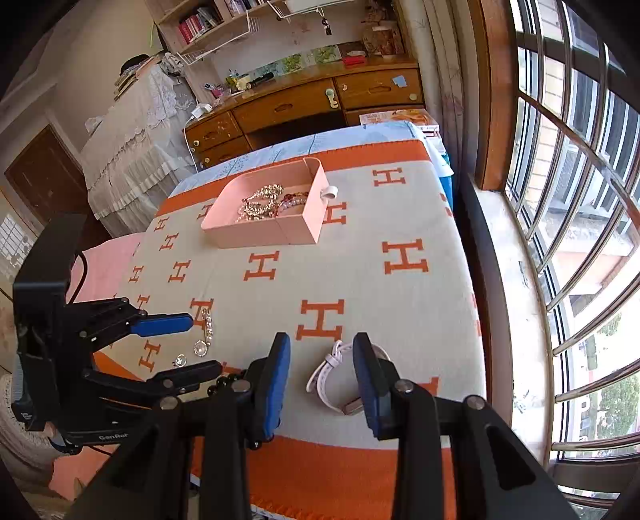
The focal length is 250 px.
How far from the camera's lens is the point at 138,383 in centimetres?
11.2

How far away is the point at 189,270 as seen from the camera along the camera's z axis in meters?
0.35

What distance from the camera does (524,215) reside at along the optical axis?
22.19 inches

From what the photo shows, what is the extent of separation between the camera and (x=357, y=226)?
0.964ft

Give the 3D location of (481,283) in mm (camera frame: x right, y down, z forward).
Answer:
(532, 26, 686)

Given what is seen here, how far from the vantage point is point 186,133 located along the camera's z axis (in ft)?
3.24

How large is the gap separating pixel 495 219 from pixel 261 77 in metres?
1.41

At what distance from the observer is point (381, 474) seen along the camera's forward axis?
0.467 ft

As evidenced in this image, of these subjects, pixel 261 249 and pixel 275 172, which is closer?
pixel 261 249

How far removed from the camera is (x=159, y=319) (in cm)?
17.4

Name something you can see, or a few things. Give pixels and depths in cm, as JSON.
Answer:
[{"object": "pink tray", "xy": [256, 236], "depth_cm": 31.0}, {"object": "pale watch", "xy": [340, 372], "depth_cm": 20.4}]

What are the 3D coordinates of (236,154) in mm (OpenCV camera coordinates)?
(-441, -632, 1112)

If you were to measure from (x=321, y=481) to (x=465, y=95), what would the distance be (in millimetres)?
1073

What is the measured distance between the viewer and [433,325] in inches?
7.87

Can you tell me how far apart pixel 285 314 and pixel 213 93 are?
1.56m

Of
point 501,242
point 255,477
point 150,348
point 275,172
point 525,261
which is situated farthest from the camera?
point 501,242

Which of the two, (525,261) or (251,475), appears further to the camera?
(525,261)

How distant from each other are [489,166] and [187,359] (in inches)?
37.53
